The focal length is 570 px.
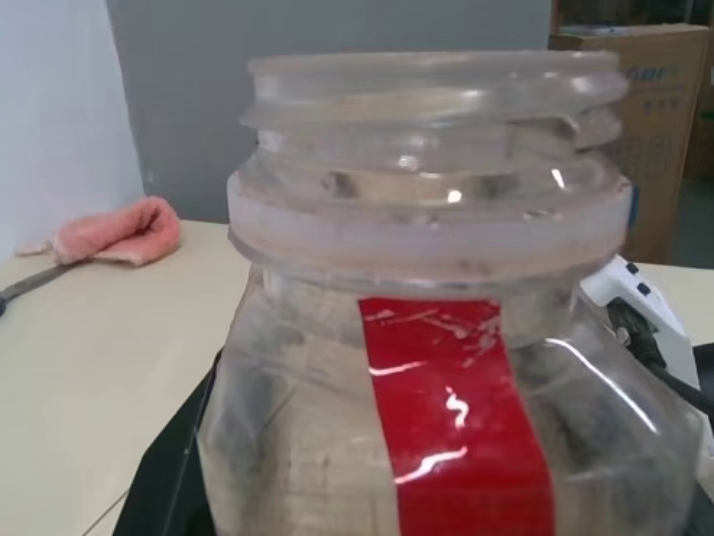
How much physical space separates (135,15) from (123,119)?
0.13m

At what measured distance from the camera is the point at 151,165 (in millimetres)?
796

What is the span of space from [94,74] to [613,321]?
69.6cm

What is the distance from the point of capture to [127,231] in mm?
617

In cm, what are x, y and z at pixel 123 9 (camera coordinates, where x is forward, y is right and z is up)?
(71.7, -29.5, 32.8)

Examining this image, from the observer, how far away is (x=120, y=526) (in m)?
0.06

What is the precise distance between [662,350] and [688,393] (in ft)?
0.06

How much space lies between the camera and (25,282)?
0.54m

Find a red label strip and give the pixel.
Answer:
(454, 460)

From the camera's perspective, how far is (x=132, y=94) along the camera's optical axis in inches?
29.89

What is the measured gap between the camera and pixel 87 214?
718 millimetres

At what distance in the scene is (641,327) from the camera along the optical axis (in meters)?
0.23

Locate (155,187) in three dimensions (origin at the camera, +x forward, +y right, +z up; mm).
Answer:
(806, -287, 115)

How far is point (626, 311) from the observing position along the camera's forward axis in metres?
0.23
